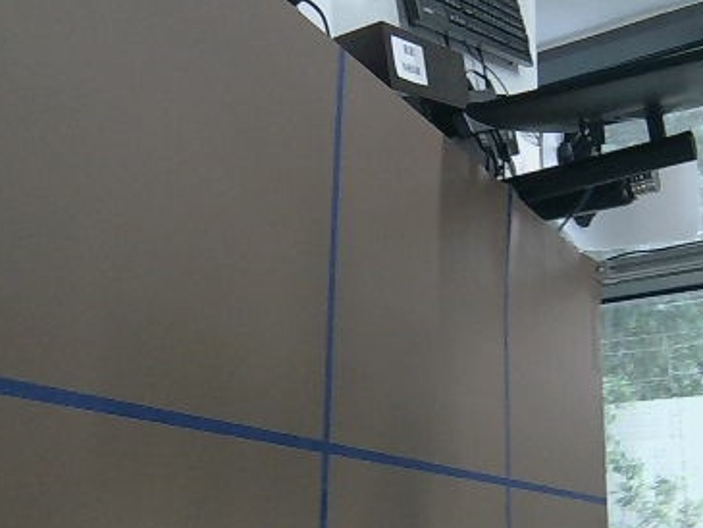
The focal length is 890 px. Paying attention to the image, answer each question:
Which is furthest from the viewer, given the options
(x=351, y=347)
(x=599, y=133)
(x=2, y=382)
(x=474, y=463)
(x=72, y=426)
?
(x=599, y=133)

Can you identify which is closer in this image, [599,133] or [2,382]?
[2,382]

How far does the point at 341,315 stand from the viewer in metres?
0.828

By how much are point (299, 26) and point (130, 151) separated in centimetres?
27.4

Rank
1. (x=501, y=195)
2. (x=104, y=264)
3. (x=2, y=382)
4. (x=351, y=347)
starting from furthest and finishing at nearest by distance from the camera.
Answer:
(x=501, y=195) → (x=351, y=347) → (x=104, y=264) → (x=2, y=382)

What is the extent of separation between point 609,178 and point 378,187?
463 millimetres

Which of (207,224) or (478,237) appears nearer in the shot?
(207,224)

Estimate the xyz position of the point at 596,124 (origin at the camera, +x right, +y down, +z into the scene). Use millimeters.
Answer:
(335, -190, 1232)

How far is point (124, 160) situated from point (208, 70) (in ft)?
0.432

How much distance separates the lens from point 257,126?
76.6cm

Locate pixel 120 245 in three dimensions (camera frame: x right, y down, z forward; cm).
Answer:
(-15.5, -1.2, 61.3)

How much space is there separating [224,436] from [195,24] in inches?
12.61

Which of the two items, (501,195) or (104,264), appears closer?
(104,264)

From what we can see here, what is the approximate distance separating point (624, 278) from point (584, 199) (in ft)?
0.688

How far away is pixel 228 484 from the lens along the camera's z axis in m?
0.660

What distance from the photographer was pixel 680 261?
1.417 metres

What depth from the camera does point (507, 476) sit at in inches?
42.78

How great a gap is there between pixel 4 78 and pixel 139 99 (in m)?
0.111

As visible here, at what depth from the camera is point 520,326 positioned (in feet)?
3.919

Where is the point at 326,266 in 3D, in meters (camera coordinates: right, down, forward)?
(-0.023, 0.003, 0.820)

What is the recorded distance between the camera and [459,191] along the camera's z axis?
1.090 m

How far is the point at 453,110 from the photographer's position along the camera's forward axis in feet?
3.995

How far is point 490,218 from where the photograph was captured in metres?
1.159
